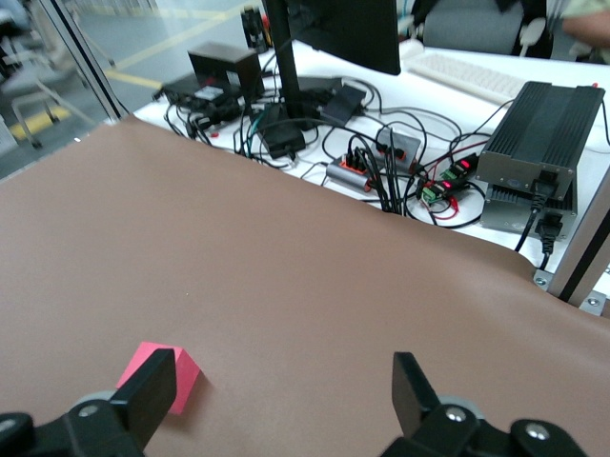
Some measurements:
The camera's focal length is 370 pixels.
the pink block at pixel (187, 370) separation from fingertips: 0.334 meters
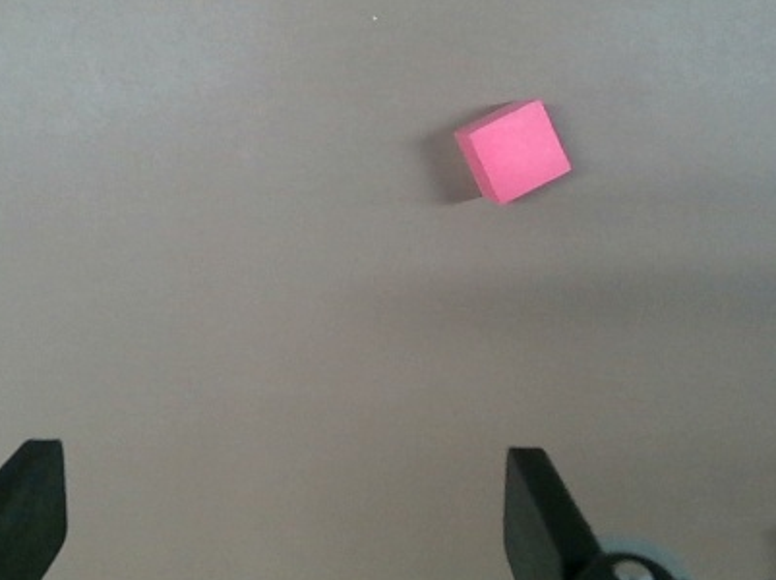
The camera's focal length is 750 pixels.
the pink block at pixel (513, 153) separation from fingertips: 0.429 meters
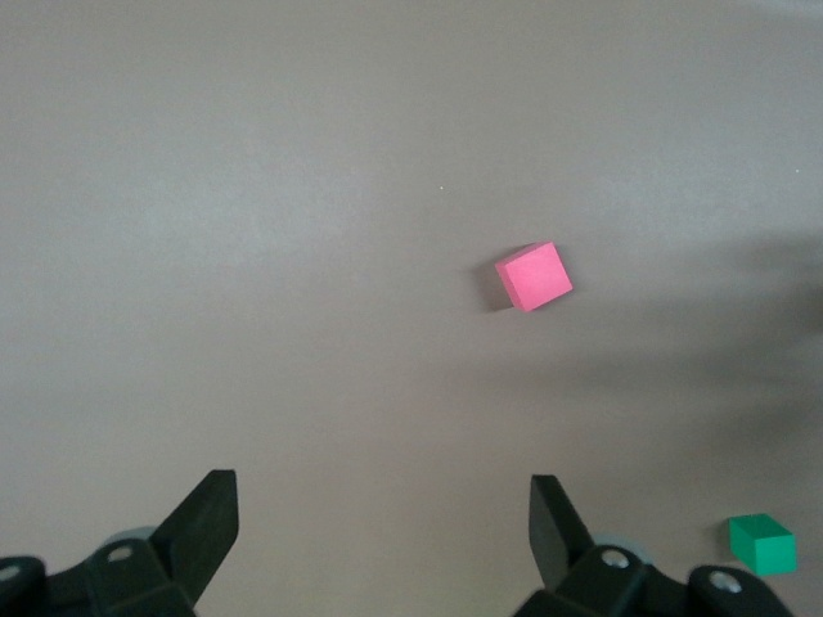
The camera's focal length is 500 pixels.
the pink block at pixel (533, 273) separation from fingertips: 0.427 meters
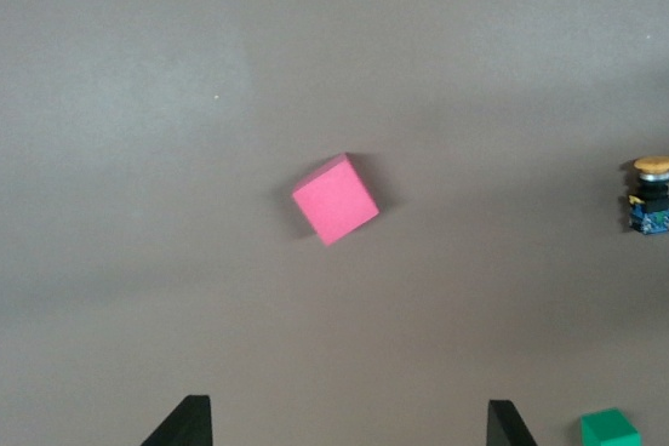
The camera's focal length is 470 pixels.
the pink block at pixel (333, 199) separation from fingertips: 0.289 meters
